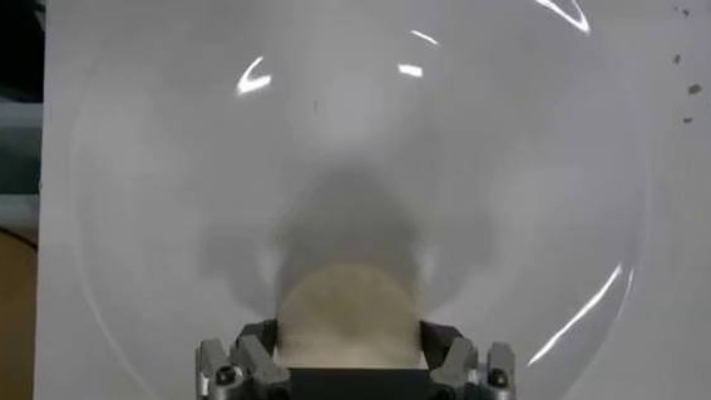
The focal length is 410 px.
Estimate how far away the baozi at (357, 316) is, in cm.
23.3
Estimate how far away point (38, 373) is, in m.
0.235
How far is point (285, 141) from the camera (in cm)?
24.5
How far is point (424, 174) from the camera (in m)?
0.248
